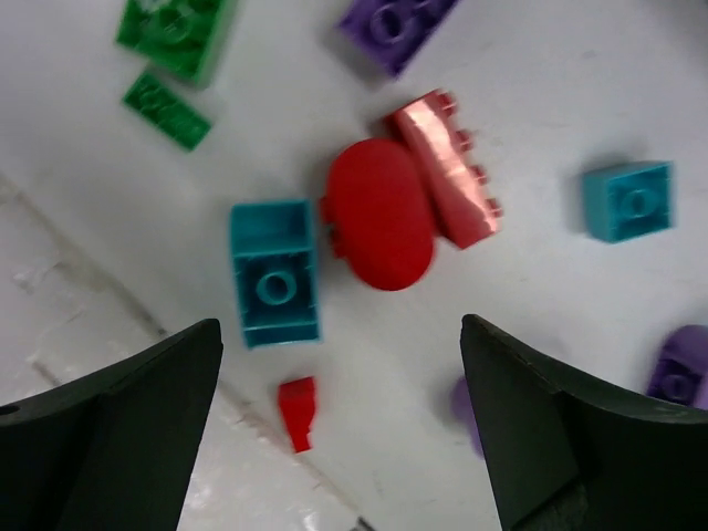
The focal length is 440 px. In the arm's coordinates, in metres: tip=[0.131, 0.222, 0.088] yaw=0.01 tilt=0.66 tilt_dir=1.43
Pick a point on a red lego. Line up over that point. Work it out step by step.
Red lego: pixel (295, 395)
Spot straight below the gripper: (330, 278)
Gap right in the image ≈ -0.020 m
Gap up in the image ≈ -0.058 m
Image right, in the arm's axes = (cos(yaw), sin(yaw)) = (cos(0.01), sin(0.01)) = (1.000, 0.010)
Image up, in the arm's axes = (-sin(yaw), cos(yaw)) = (-0.010, 1.000)
Move = gap right × image right + gap up × image up = -0.020 × (1.000, 0.010) + (-0.058) × (-0.010, 1.000) = (-0.019, -0.058) m
New position = tip + move = (0.131, 0.222) + (-0.019, -0.058) = (0.112, 0.164) m
Length of the move = √((-0.019)² + (-0.058)²) = 0.061 m
Already lined up (within 0.02 m)? 0.061 ≥ 0.02, so no
